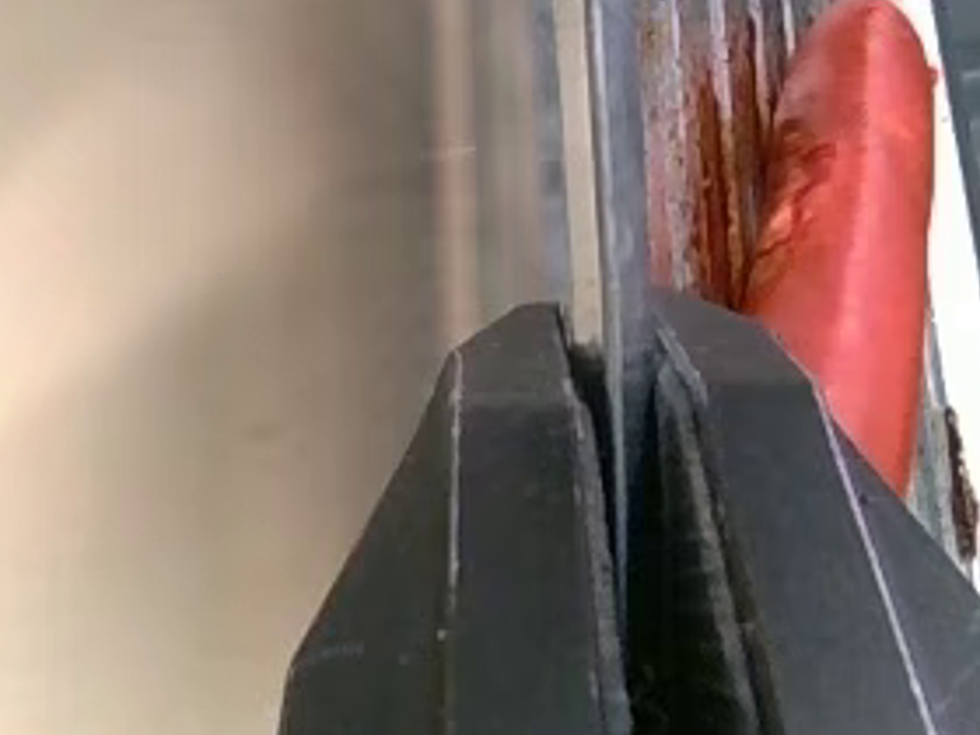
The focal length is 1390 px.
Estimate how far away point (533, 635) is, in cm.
6.2
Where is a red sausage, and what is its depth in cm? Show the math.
Position in the image: (838, 267)
Edge pixels: (760, 236), (925, 245)
Apparent size = sqrt((925 - 760)^2 + (245 - 236)^2) = 165 px
Actual size ≈ 1.5 cm
Distance from the camera = focal length * actual size / apparent size = 1390 * 1.5 / 165 = 12.6 cm
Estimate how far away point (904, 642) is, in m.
0.06
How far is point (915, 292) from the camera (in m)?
0.12
